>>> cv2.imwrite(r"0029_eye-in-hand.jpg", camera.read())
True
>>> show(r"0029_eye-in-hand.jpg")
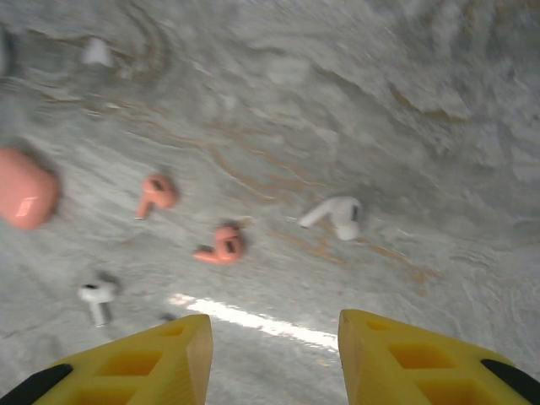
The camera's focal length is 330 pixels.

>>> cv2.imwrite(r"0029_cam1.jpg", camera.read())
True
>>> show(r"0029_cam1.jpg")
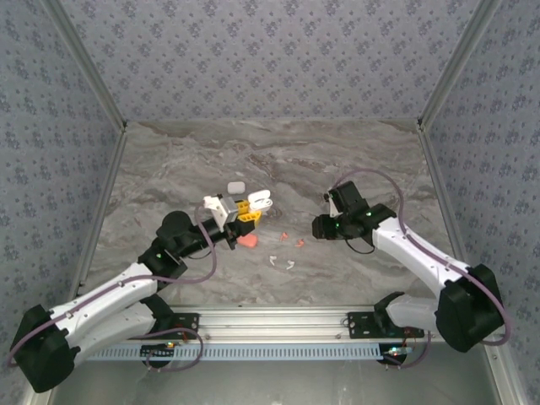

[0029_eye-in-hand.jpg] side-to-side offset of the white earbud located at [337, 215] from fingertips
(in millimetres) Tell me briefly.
Approximately 32 millimeters to the right.

